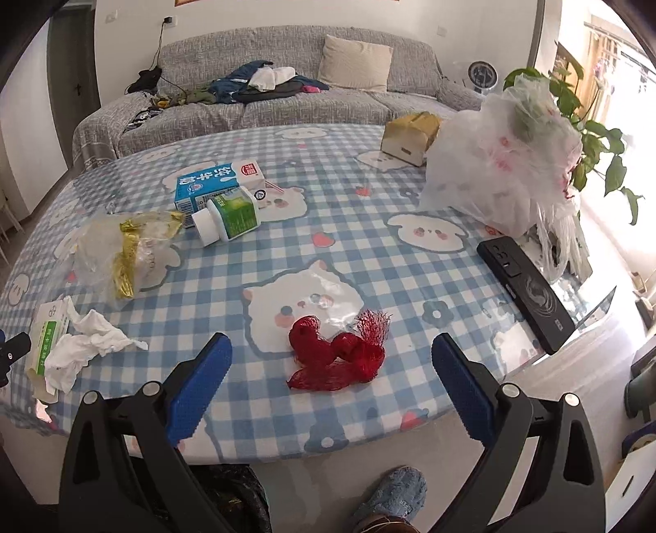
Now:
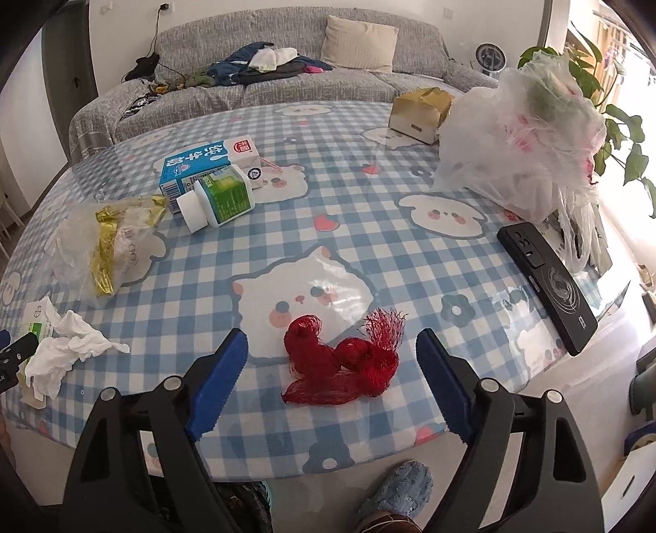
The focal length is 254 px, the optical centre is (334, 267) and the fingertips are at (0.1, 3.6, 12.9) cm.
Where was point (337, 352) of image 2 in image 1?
[333, 345]
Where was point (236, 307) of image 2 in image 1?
[246, 310]
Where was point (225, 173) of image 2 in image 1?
[235, 194]
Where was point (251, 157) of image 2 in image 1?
[257, 180]
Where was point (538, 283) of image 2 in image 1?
[515, 291]
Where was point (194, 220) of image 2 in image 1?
[208, 235]
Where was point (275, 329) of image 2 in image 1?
[280, 328]
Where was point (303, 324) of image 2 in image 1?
[304, 323]
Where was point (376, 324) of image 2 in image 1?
[366, 322]
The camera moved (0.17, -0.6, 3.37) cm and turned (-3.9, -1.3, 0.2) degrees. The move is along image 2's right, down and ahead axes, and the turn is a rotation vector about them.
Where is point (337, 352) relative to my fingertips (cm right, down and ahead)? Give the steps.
In image 1: (333, 345)
Lens distortion: small
Without the rotation = (333, 345) rotated by (3.9, 1.3, -0.2) degrees = (339, 326)
Disparity in y = 326 − 352 = -26 px
Pixels from centre = 326 − 267 = 59 px
Depth = (focal length × move down − pixels from centre × move ahead) ÷ disparity = (254 × (-0.6) − 59 × 3.37) ÷ (-26) = (-152.4 − 198.83) ÷ (-26) = -351.23 ÷ (-26) = 13.5 cm
Right of the camera ≈ 0.2 cm
Down from the camera ≈ 4.7 cm
From the fingertips = (right, down, depth) − fingertips = (0.2, 4.7, 13.5) − (0.1, 3.6, 12.9) = (0.1, 1.1, 0.6) cm
Between the fingers? maybe
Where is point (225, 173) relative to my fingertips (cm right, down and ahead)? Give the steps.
In image 1: (235, 194)
Lens distortion: too large to triangulate
Depth by eye ≈ 20.5 cm
Right of the camera ≈ -9.9 cm
Down from the camera ≈ -8.6 cm
From the fingertips = (right, down, depth) − fingertips = (-9.9, -8.6, 20.5) − (0.1, 3.6, 12.9) = (-10.0, -12.2, 7.6) cm
Between the fingers? no
